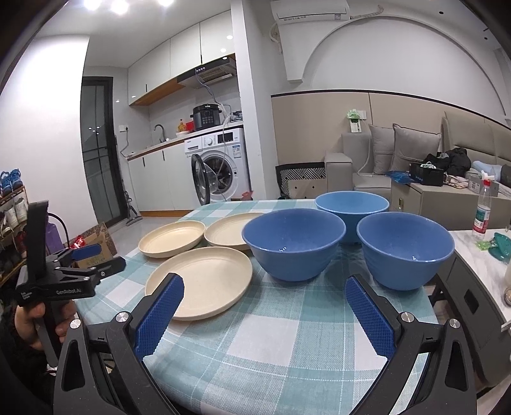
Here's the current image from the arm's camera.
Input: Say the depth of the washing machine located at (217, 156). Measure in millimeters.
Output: Close to 1636 mm.
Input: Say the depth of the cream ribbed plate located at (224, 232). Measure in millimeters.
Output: Close to 530 mm.
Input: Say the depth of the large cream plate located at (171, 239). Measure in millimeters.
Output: Close to 515 mm.
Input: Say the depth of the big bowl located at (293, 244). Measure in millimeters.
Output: Close to 379 mm.
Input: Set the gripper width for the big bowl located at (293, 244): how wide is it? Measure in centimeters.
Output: About 12.2 cm, judging by the image.
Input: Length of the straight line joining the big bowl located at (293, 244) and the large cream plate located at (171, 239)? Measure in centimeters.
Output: Just about 35.2 cm.
